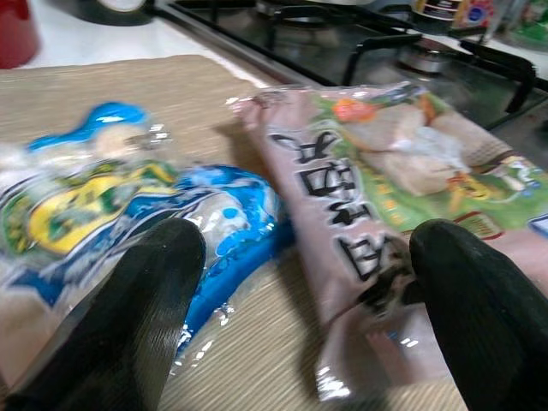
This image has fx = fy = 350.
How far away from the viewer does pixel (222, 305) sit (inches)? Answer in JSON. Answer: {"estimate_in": 4.5}
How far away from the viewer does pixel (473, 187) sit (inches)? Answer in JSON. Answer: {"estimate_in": 6.1}
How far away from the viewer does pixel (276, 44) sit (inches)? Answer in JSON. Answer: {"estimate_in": 13.3}
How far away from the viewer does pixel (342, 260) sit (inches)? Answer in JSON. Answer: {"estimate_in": 4.4}
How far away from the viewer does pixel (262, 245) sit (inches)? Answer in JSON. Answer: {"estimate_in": 4.9}
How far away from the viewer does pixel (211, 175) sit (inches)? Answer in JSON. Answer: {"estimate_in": 5.6}
